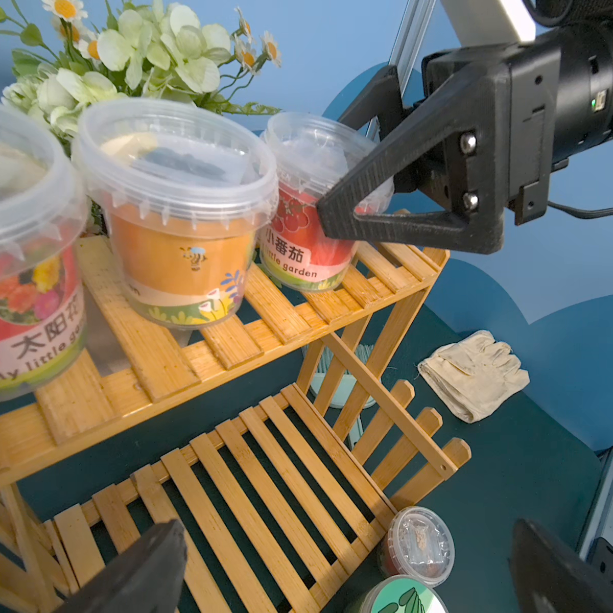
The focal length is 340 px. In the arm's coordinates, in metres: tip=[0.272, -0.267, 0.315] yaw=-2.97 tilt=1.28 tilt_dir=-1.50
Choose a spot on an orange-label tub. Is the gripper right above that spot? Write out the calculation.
Orange-label tub: at (181, 255)
Spot straight below the gripper: below the picture
Error right in the picture: about -0.068 m
Error up in the picture: about 0.076 m
Picture right, in the arm's axes = (cos(yaw), sin(yaw)) = (cos(-2.97), sin(-2.97)) = (-0.985, -0.171)
Picture up, in the arm's axes = (-sin(yaw), cos(yaw)) = (0.171, -0.985)
Move = error right * picture right + error up * picture up = -0.068 * (-0.985, -0.171) + 0.076 * (0.171, -0.985) = (0.080, -0.063) m
Goal = tip + move = (0.272, -0.267) + (0.080, -0.063) = (0.352, -0.330) m
Length of the move = sqrt(0.080^2 + (-0.063)^2) = 0.102 m
Lined up (within 0.02 m)? 0.102 >= 0.02, so no
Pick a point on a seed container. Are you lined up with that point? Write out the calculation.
Seed container: at (298, 255)
Spot straight below the gripper: below the picture
Error right in the picture: about -0.025 m
Error up in the picture: about 0.123 m
Picture right, in the arm's axes = (cos(yaw), sin(yaw)) = (cos(-2.97), sin(-2.97)) = (-0.985, -0.171)
Picture up, in the arm's axes = (-sin(yaw), cos(yaw)) = (0.171, -0.985)
Move = error right * picture right + error up * picture up = -0.025 * (-0.985, -0.171) + 0.123 * (0.171, -0.985) = (0.046, -0.117) m
Goal = tip + move = (0.272, -0.267) + (0.046, -0.117) = (0.318, -0.384) m
Length of the move = sqrt(0.046^2 + (-0.117)^2) = 0.126 m
Lined up (within 0.02 m)? 0.126 >= 0.02, so no
